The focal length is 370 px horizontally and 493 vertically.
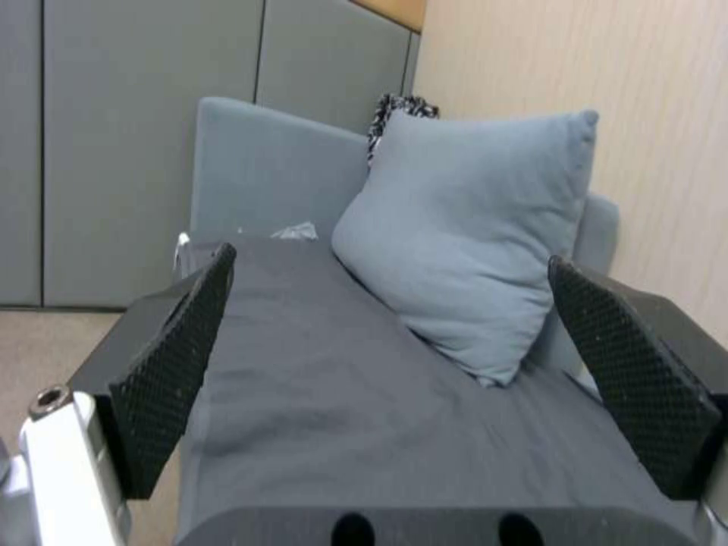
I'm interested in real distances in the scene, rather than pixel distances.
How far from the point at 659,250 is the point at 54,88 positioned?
1.474 m

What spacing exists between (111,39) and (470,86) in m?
1.039

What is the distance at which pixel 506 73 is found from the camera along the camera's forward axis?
101.9 cm

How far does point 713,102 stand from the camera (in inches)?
24.97

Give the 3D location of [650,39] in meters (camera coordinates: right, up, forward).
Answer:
(0.570, 0.354, 0.721)

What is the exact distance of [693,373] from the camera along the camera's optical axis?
7.1 centimetres

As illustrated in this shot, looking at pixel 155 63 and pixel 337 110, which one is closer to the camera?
pixel 155 63

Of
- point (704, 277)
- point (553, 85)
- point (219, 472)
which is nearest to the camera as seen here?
point (219, 472)

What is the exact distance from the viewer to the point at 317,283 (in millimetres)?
802

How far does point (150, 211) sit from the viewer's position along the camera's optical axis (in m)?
1.140

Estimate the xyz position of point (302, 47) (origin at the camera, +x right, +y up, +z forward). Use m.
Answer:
(-0.205, 0.565, 1.206)

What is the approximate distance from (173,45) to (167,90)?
0.099 metres

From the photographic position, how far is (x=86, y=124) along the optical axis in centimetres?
102.6

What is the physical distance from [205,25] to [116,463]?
4.090 ft

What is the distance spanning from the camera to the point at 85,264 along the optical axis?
3.621 ft

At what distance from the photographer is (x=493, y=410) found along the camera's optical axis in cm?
52.1

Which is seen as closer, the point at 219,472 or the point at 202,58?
the point at 219,472

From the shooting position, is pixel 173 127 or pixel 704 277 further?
pixel 173 127

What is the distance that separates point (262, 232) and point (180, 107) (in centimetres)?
38.0

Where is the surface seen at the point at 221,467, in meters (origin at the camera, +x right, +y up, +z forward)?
(-0.130, -0.131, 0.333)

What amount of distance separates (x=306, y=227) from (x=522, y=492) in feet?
2.899

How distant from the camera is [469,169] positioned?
0.731 m

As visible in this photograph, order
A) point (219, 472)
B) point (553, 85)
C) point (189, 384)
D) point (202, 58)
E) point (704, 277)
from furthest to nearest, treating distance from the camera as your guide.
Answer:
1. point (202, 58)
2. point (553, 85)
3. point (704, 277)
4. point (219, 472)
5. point (189, 384)
